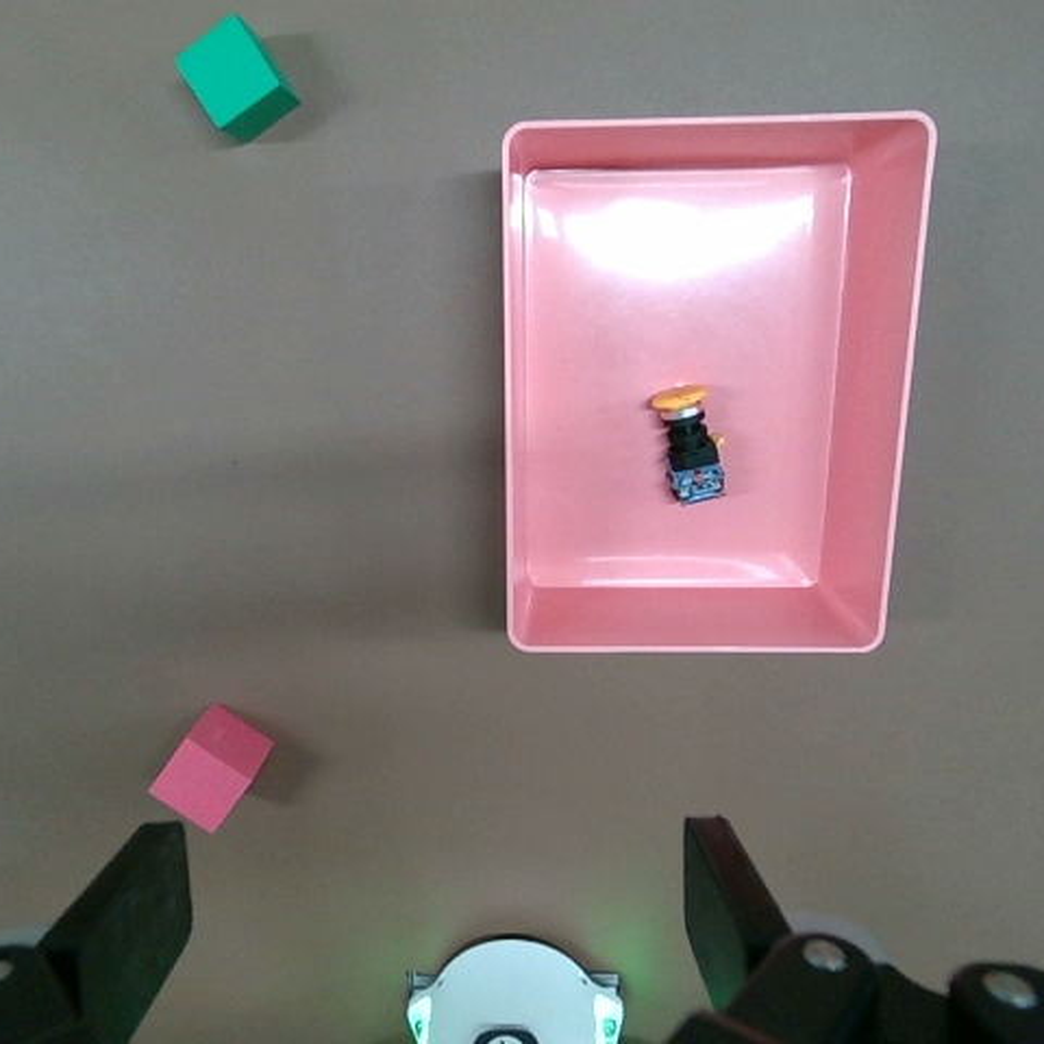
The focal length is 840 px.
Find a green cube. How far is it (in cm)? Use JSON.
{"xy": [229, 66], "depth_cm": 51.6}
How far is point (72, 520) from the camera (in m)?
0.652
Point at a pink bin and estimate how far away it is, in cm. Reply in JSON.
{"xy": [736, 259], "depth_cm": 57.3}
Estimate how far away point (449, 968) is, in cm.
73.0
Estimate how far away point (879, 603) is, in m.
0.535
